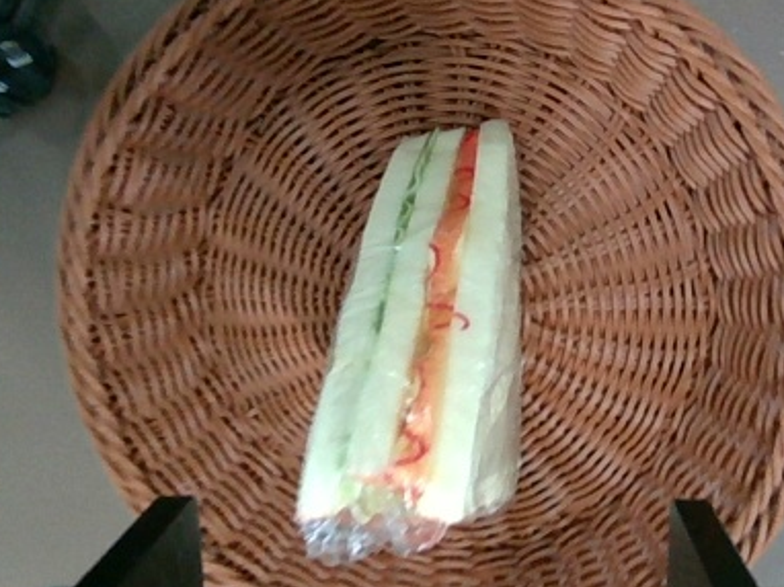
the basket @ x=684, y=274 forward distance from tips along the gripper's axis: 15.5 cm
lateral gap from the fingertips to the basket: right 8.6 cm
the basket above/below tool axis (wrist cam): up 1.9 cm
